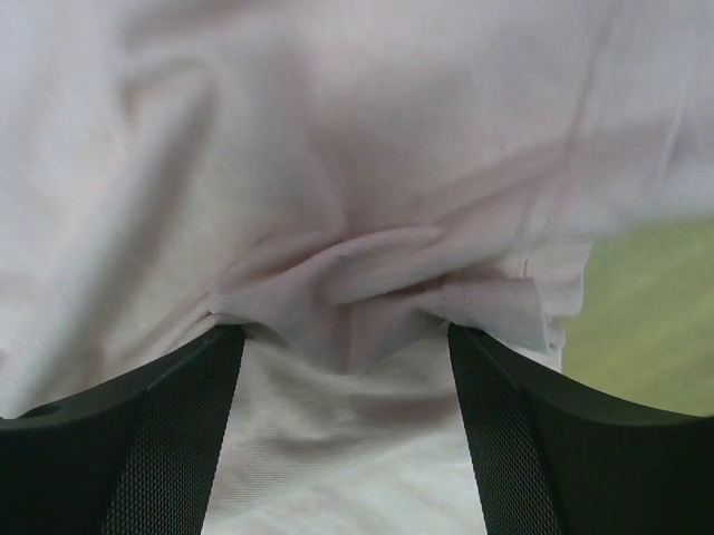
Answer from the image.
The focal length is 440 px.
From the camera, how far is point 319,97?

Approximately 12.3 cm.

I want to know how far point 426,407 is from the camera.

Approximately 15.7 cm.

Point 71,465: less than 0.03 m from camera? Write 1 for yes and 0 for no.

0

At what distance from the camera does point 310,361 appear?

Approximately 14.5 cm.

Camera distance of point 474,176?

Approximately 13.3 cm.

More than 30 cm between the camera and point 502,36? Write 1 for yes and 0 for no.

0

